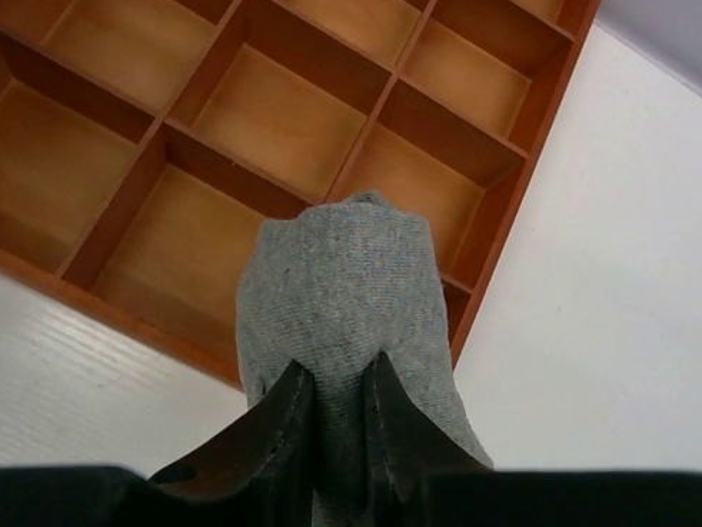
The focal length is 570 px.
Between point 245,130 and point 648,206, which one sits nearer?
point 245,130

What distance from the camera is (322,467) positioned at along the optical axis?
0.121 m

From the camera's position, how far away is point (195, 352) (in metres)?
0.239

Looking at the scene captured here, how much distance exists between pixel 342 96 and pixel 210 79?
0.074m

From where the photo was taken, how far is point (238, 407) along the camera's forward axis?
0.918ft

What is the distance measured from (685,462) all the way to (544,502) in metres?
0.379

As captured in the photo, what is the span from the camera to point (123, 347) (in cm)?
27.2

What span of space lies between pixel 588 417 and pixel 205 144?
26.1 centimetres

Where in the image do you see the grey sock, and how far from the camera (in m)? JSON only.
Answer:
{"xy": [339, 267], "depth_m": 0.131}

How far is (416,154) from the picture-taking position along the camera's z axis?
0.338 meters

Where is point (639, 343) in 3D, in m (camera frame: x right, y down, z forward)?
(0.182, 0.050, 0.348)

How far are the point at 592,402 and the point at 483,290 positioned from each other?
0.115m

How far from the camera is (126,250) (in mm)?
283

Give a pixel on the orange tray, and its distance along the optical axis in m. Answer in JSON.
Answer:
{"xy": [282, 117], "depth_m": 0.321}

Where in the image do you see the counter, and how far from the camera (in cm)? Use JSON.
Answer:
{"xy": [646, 303], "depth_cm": 35.6}

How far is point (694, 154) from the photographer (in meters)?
0.397

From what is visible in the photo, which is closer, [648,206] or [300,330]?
[300,330]

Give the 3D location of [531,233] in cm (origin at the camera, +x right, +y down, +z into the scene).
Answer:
(11.0, -1.8, 34.5)

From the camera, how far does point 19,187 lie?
0.276m

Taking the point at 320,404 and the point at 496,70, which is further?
the point at 496,70
